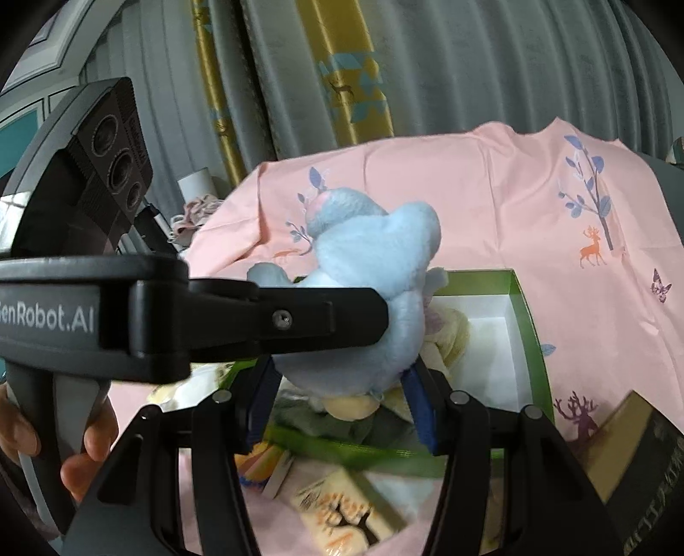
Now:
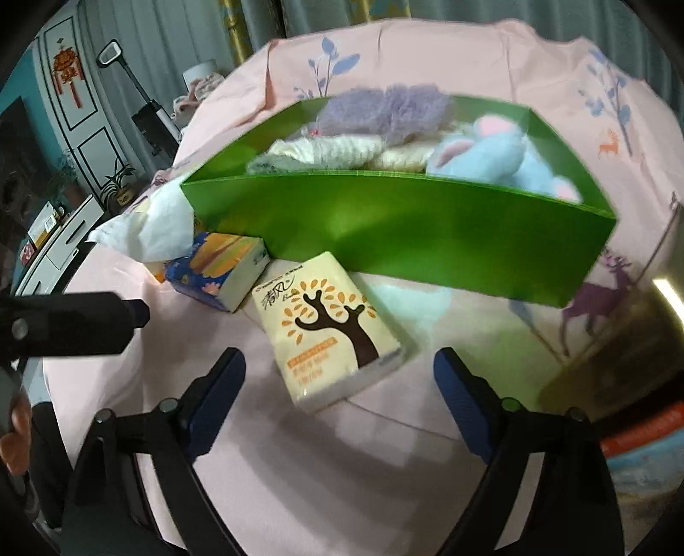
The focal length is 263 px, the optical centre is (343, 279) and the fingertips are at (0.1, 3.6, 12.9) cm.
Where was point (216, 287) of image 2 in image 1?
[261, 488]
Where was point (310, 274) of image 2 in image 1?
[331, 488]
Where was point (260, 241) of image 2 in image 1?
[287, 451]
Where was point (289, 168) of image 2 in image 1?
[309, 430]
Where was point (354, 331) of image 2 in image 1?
[364, 529]
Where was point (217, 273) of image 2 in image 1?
[259, 478]
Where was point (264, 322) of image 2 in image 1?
[304, 520]
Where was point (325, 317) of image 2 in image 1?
[345, 520]
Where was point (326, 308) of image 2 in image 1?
[345, 514]
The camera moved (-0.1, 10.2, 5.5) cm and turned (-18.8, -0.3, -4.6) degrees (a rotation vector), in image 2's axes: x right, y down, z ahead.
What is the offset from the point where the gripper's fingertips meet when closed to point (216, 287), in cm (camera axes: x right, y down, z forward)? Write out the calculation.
In image 1: (261, 488)
Lens distortion: too large to triangulate
Estimated depth ≈ 14.6 cm
Right of the camera ≈ -7.7 cm
Down from the camera ≈ 0.5 cm
From the fingertips = (right, down, depth) − fingertips = (-7.7, 0.5, 14.6) − (0.1, 3.6, 12.9) = (-7.8, -3.1, 1.7) cm
Would the fingertips close on that exact spot? no
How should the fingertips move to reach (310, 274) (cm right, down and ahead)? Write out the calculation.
In image 1: (331, 488)
Lens distortion: too large to triangulate
Estimated depth ≈ 13.8 cm
Right of the camera = (x − centre x) × depth ÷ focal length = (310 − 343) × 13.8 ÷ 263 = -1.7 cm
Down from the camera = (y − centre y) × depth ÷ focal length = (274 − 279) × 13.8 ÷ 263 = -0.3 cm
From the fingertips = (right, down, depth) − fingertips = (-1.7, -0.3, 13.8) − (0.1, 3.6, 12.9) = (-1.8, -3.9, 0.9) cm
Would the fingertips close on that exact spot? no
